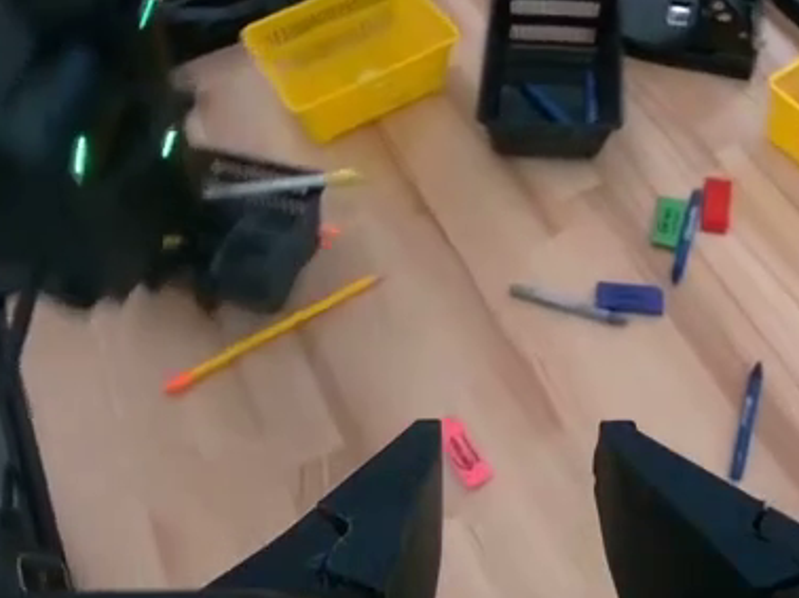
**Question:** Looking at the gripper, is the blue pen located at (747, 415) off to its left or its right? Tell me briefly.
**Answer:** Right!

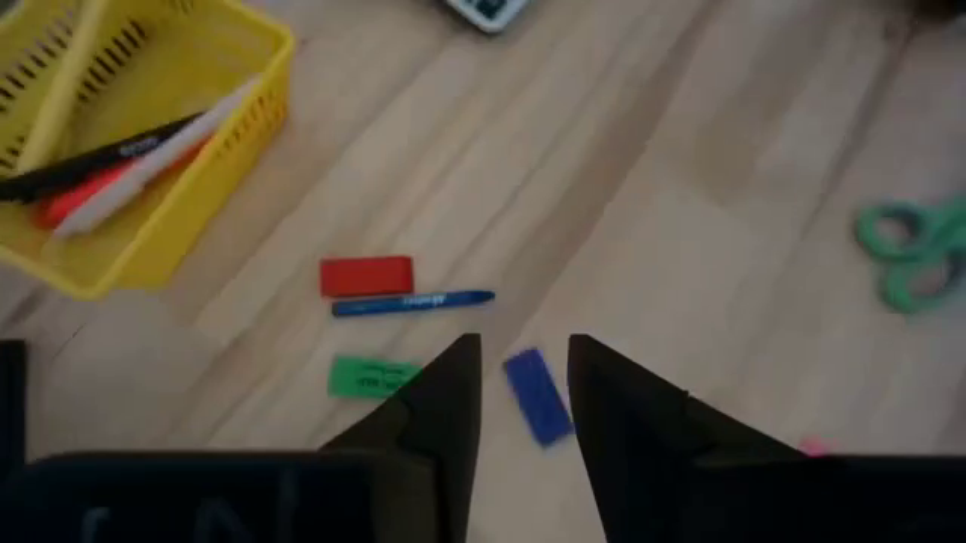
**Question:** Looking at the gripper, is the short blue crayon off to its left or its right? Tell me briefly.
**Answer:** Left!

